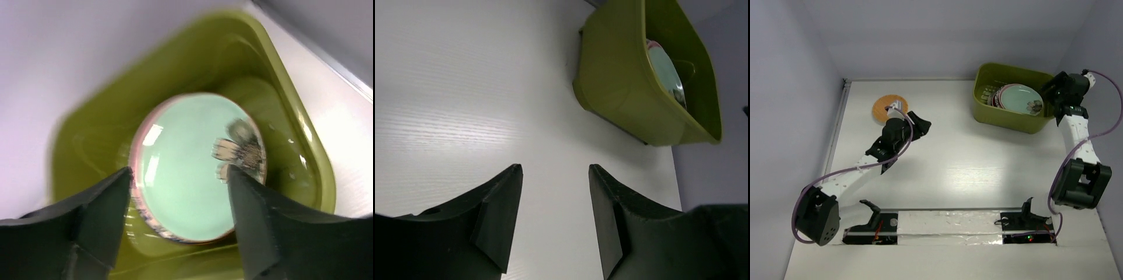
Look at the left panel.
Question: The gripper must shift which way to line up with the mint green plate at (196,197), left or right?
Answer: Right

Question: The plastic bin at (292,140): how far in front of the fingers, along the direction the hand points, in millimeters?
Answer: 123 millimeters

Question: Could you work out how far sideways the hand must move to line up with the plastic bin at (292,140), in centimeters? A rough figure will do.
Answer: Right by 15 centimeters

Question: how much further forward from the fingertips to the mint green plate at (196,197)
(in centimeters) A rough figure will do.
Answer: 6 centimeters

